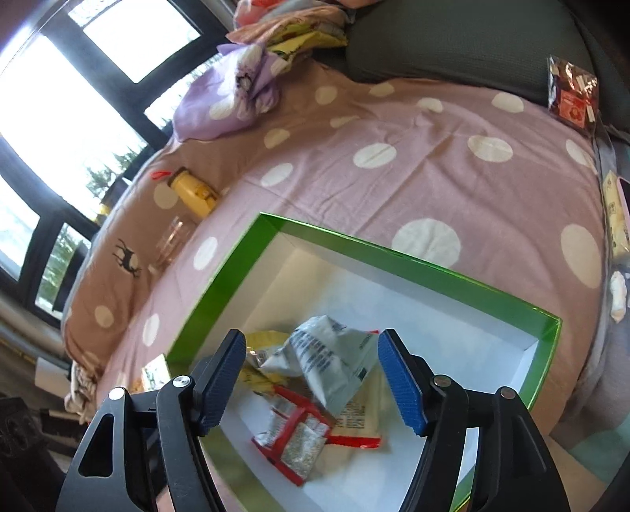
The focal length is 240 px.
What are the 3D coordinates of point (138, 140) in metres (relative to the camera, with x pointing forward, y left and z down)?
(0.834, 0.862, -0.636)

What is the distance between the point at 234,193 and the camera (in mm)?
463

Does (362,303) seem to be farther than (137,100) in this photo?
No

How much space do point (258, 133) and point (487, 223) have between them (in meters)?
0.518

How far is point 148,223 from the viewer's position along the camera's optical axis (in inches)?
19.03

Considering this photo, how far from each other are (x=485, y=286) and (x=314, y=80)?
650 mm

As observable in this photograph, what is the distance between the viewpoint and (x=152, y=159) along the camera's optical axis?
1.617ft

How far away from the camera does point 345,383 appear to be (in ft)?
0.452

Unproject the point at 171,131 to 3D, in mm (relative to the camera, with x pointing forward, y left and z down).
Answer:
(895, 694, -674)

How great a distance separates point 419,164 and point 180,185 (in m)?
0.480

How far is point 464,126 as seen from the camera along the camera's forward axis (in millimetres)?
266

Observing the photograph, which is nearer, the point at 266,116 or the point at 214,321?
the point at 214,321

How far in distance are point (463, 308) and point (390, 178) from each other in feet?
0.650

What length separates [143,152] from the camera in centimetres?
87.7

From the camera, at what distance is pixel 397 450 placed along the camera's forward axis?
0.130 meters

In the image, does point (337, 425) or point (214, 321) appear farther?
point (214, 321)

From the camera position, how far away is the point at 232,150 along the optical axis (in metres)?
0.494
